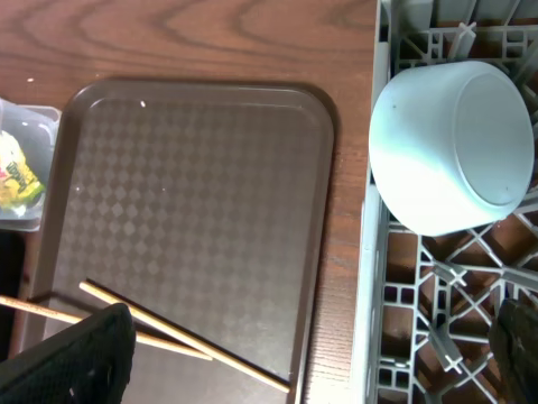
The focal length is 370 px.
Input: Side offset from my fingertips to the light blue bowl @ (453, 147)? I need it in centimetres.
Output: right by 8.1 cm
Input: I need the approach-axis distance from the fingertips to the light blue bowl @ (453, 147). I need it in centimetres.
Output: 12.6 cm
